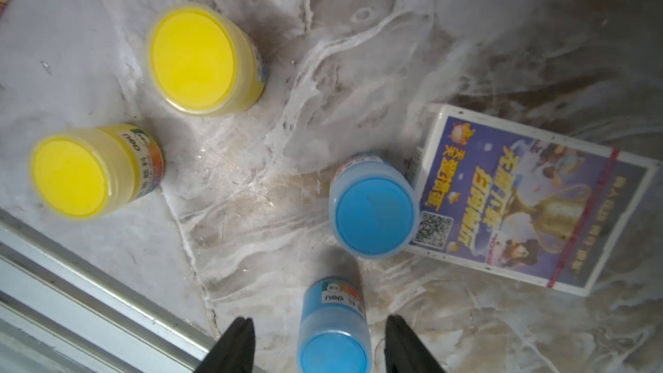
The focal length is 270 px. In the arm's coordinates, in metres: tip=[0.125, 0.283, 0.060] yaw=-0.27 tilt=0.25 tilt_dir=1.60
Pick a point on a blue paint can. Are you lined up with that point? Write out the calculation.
Blue paint can: at (333, 358)
Going straight down, the gripper lands at: (328, 259)
Offset right in the image ≈ 0.005 m
Offset up in the image ≈ -0.027 m
Image right, in the arm's axes = (cos(yaw), sin(yaw)) = (cos(-0.27), sin(-0.27)) = (0.964, -0.267)
Image up, in the arm's axes = (-sin(yaw), cos(yaw)) = (0.267, 0.964)
Move = offset right · image right + offset up · image up = 0.005 · (0.964, -0.267) + (-0.027) · (0.267, 0.964) = (-0.002, -0.027) m
Target = tip + move = (0.125, 0.283) + (-0.002, -0.027) = (0.123, 0.256) m
Length of the move = √((-0.002)² + (-0.027)²) = 0.027 m
Lined up (within 0.02 m)? 0.027 ≥ 0.02, so no
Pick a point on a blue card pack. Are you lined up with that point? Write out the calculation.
Blue card pack: at (530, 201)
Going straight down, the gripper lands at: (328, 259)
Offset right in the image ≈ 0.084 m
Offset up in the image ≈ 0.038 m
Image right, in the arm's axes = (cos(yaw), sin(yaw)) = (cos(-0.27), sin(-0.27)) = (0.964, -0.267)
Image up, in the arm's axes = (-sin(yaw), cos(yaw)) = (0.267, 0.964)
Move = offset right · image right + offset up · image up = 0.084 · (0.964, -0.267) + 0.038 · (0.267, 0.964) = (0.091, 0.014) m
Target = tip + move = (0.125, 0.283) + (0.091, 0.014) = (0.216, 0.297) m
Length of the move = √(0.091² + 0.014²) = 0.092 m
Lined up (within 0.02 m)? 0.092 ≥ 0.02, so no
